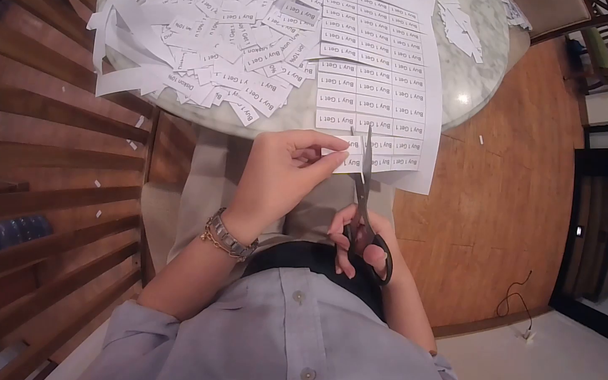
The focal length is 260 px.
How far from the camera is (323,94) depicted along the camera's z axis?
0.243m

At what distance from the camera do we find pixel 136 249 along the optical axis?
840 millimetres

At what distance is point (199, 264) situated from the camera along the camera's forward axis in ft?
0.689

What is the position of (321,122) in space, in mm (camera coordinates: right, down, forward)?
(17, -65, 243)

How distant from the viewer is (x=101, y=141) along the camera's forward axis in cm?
99.3

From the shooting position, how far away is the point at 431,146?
260mm

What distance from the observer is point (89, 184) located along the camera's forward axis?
3.151ft

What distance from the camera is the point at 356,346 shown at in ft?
0.625

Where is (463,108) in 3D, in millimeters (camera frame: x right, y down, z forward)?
(195, -102, 260)

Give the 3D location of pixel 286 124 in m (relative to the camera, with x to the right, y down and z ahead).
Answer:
(-0.016, -0.063, 0.242)

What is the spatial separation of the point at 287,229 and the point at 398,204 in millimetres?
692

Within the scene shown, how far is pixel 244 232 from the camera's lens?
198 millimetres

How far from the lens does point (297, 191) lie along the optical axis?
0.667ft

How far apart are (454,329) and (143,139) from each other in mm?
1778

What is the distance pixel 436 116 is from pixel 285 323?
0.260 m
